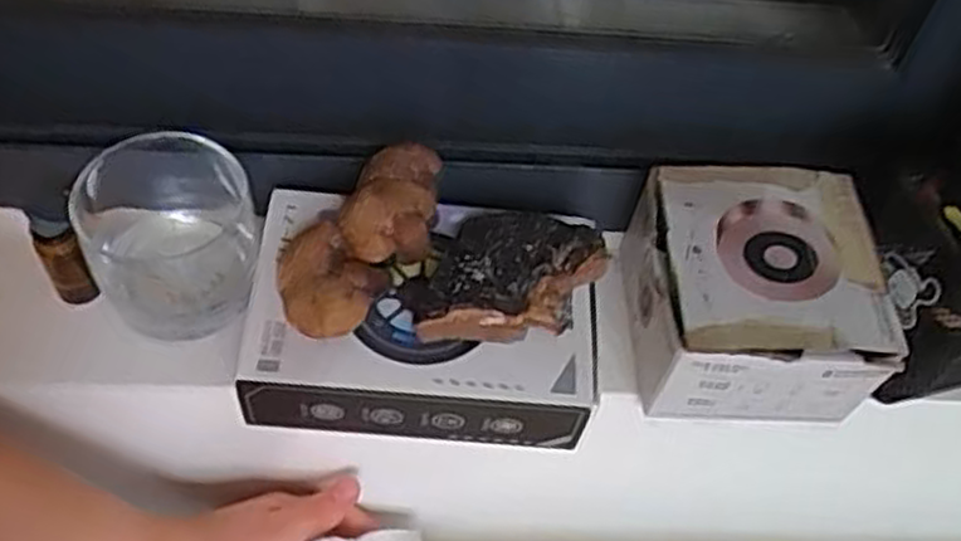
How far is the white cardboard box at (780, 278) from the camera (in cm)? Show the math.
Endpoints: (625, 304), (894, 305)
True size ≈ 12.6 cm
Apparent size = √((894 - 625)² + (305 - 304)²) = 269 px
Focal length ≈ 920 px
Depth = focal length · true size / apparent size = 920 · 12.6 / 269 = 43.1 cm
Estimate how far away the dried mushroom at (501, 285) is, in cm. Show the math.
Endpoints: (395, 269), (607, 269)
True size ≈ 9.2 cm
Apparent size = 607 - 395 = 212 px
Depth = focal length · true size / apparent size = 920 · 9.2 / 212 = 39.9 cm
